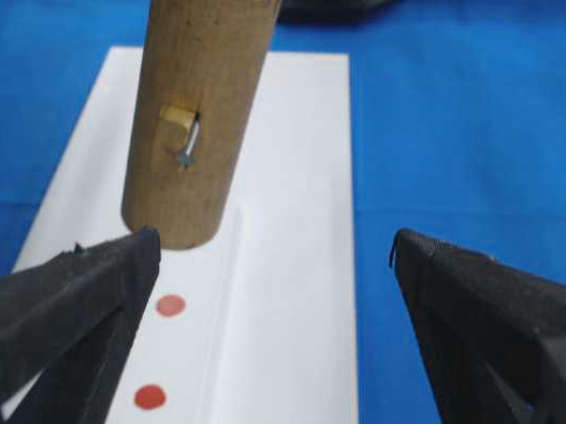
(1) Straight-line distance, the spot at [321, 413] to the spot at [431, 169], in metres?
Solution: Roughly 0.230 metres in a straight line.
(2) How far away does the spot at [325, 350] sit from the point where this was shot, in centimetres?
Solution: Maybe 39.9 centimetres.
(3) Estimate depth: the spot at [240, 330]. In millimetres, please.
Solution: Maybe 409 millimetres.
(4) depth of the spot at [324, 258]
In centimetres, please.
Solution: 45.3 centimetres, roughly.
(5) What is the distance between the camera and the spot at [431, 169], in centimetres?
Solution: About 52.5 centimetres from the camera.
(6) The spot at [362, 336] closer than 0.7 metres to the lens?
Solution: Yes.
